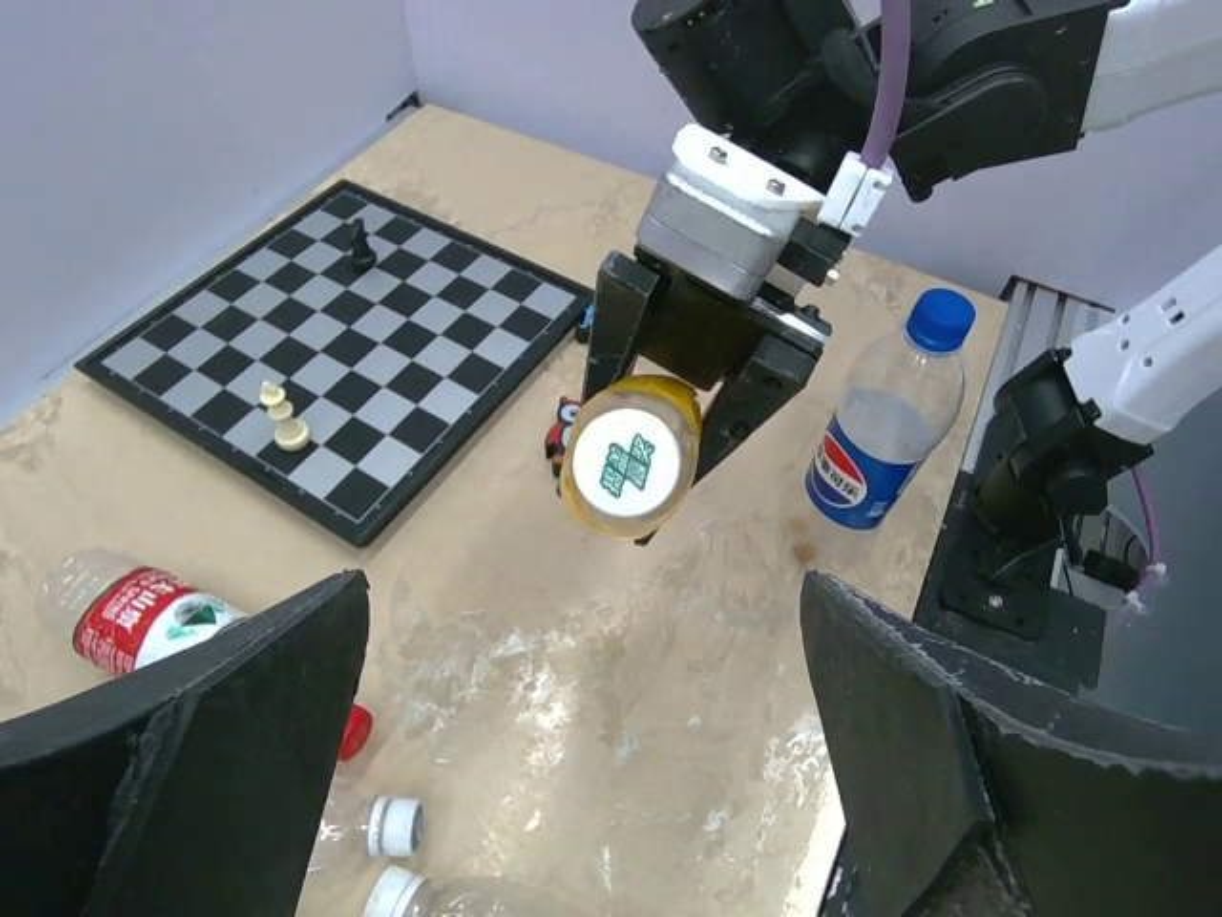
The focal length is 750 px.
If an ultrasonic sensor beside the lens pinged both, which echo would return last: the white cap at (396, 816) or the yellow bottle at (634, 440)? The white cap
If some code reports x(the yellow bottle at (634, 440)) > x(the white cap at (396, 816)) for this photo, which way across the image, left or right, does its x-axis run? Right
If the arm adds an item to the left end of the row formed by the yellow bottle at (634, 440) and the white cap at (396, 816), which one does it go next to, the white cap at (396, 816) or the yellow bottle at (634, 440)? The white cap
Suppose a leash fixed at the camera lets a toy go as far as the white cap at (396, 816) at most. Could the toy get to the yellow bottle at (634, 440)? Yes
